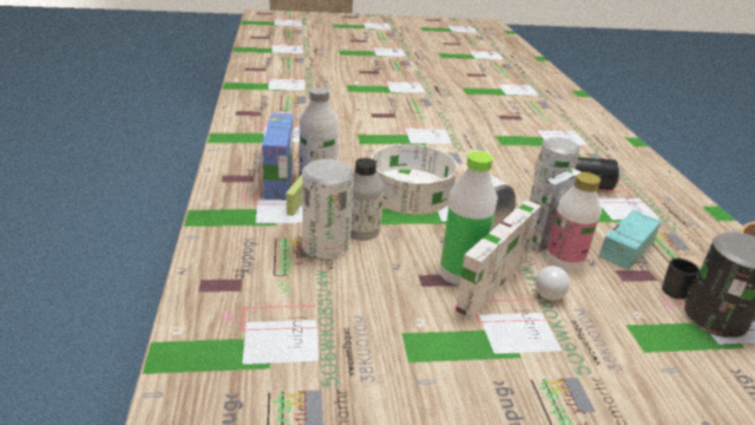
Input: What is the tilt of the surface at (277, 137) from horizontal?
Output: 0°
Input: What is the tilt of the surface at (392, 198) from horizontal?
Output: 89°
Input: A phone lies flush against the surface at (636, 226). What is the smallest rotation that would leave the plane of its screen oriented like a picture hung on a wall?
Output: 90°
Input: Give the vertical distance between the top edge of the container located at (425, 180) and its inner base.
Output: 2 in
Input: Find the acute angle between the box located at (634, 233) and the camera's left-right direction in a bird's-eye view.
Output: 49°
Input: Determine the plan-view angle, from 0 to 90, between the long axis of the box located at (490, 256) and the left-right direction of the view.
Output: 53°
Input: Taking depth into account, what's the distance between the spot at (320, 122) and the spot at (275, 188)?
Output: 5 in
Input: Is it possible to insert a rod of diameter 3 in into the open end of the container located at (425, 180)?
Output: yes
